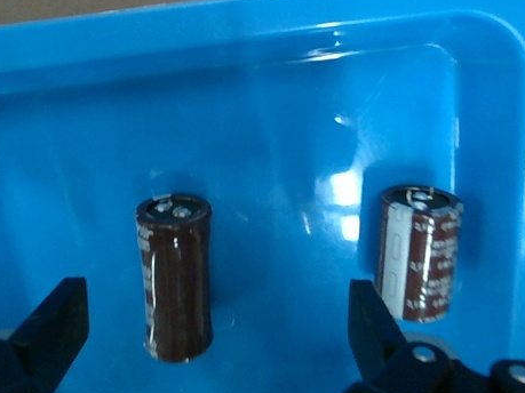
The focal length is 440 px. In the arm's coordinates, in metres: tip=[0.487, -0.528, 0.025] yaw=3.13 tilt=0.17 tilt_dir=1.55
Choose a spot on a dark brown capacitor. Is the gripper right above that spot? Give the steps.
Dark brown capacitor: pixel (174, 278)
Going straight down, the gripper lands at: (222, 261)
Error right in the picture ≈ -0.015 m
Error up in the picture ≈ 0.012 m (measured parallel to the ground, though from here the point appears below the landing spot)
Picture right, in the arm's axes = (cos(yaw), sin(yaw)) = (cos(3.13), sin(3.13)) = (-1.000, 0.012)
Picture up, in the arm's axes = (-sin(yaw), cos(yaw)) = (-0.012, -1.000)
Move = error right · picture right + error up · picture up = -0.015 · (-1.000, 0.012) + 0.012 · (-0.012, -1.000) = (0.015, -0.012) m
New position = tip + move = (0.487, -0.528) + (0.015, -0.012) = (0.502, -0.540) m
Distance to move = √(0.015² + (-0.012)²) = 0.019 m
Lined up (within 0.02 m)? 0.019 < 0.02, so yes
